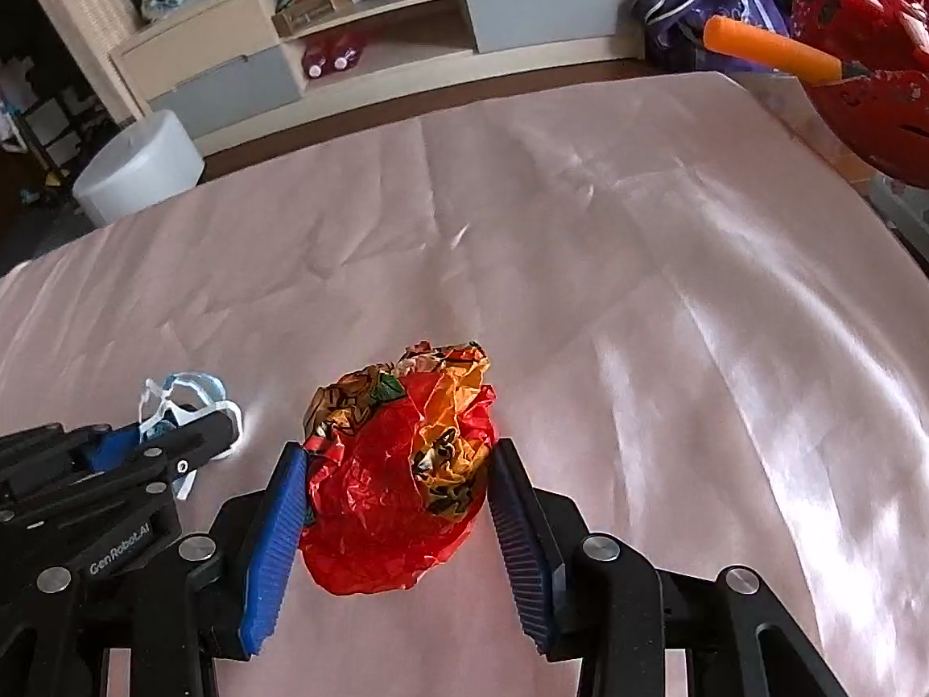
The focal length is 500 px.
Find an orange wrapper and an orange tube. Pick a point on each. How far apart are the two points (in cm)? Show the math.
Orange wrapper: at (401, 435), depth ≈ 10.6 cm
Orange tube: at (737, 39), depth ≈ 18.4 cm
Difference in the image plane ≈ 25.8 cm
Depth difference = 18.4 - 10.6 = 7.8 cm
Distance = √(difference in the image plane² + depth difference²) = √(25.8² + 7.8²) = 27.0 cm
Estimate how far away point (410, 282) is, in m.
0.236
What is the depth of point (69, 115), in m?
1.564
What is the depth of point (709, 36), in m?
0.197
